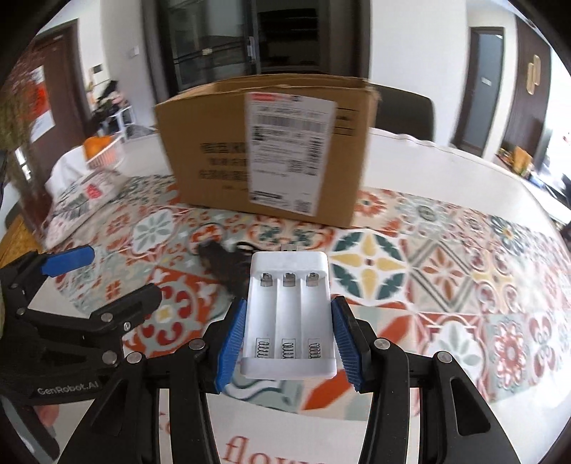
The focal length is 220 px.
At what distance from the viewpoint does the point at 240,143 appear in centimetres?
19.4

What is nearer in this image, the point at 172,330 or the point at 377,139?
the point at 172,330

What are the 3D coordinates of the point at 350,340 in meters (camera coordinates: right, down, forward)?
(0.025, 0.038, 0.079)

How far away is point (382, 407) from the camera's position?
0.045 m

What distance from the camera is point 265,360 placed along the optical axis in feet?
0.315

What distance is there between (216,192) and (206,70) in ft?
5.205

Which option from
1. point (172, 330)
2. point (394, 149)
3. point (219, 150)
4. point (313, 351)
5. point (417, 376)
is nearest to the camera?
point (417, 376)

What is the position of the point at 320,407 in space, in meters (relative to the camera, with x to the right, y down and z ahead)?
(0.023, 0.119, 0.128)

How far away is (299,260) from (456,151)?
61.5 centimetres

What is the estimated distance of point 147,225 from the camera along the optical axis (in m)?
0.270

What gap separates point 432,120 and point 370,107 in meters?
0.644

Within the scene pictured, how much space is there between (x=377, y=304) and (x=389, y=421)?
153 millimetres

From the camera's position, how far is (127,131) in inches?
51.99

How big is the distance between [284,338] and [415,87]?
1.475m

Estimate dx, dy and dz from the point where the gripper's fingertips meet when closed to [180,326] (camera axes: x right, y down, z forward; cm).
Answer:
(-10.0, 3.8, 4.5)

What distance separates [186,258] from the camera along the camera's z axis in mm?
227

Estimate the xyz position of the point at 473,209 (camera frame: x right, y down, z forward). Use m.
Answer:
(0.314, -0.062, 0.271)

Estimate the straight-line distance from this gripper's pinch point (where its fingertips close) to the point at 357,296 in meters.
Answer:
0.087

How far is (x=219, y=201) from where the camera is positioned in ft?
0.875

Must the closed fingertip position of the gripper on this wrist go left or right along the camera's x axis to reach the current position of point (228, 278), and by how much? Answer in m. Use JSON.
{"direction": "left", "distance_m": 0.052}

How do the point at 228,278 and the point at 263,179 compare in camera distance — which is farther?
the point at 263,179

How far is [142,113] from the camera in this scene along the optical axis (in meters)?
1.321

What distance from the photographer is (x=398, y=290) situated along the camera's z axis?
7.51 inches

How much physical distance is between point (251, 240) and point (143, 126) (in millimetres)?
1855

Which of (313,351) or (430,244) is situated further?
(430,244)

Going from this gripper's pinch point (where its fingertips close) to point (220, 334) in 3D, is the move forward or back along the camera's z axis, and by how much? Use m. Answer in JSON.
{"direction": "back", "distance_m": 0.048}

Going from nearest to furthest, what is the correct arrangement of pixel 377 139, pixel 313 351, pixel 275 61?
pixel 313 351, pixel 377 139, pixel 275 61
